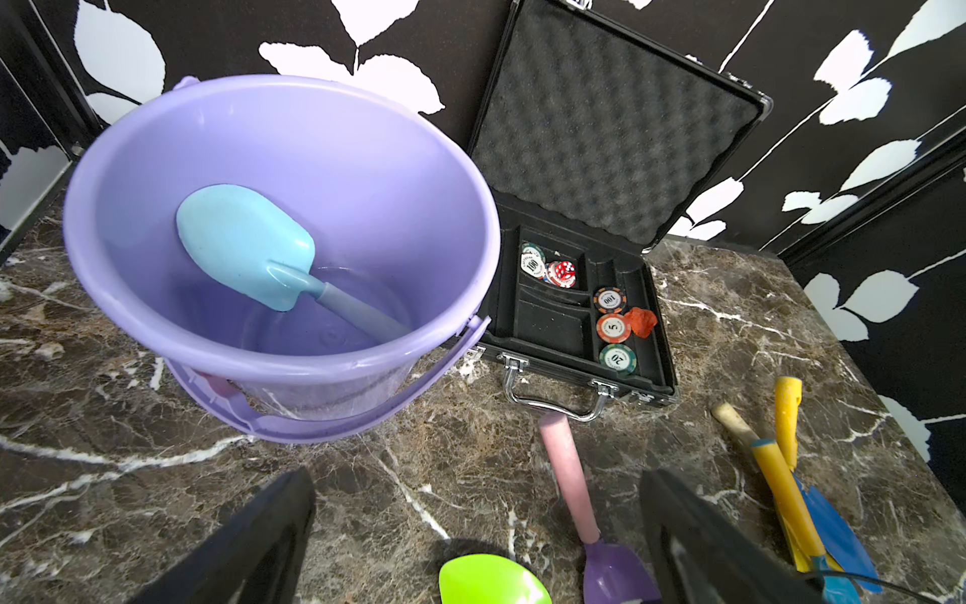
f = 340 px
If you subtract the horizontal image position of the purple trowel at (619, 582) from that of the light-blue scoop at (243, 240), measured from the left edge, is the result positive?
Options: yes | no
no
If the purple trowel at (619, 582) were nudged slightly to the left from the camera's view, would the purple trowel at (619, 582) and the light-blue scoop at (243, 240) end up further apart or closer together?
Options: closer together | further apart
closer together
If pixels are streamed from the bottom row upward, does the light-blue scoop at (243, 240) arrive before the purple trowel at (619, 582)?
Options: no | yes
no
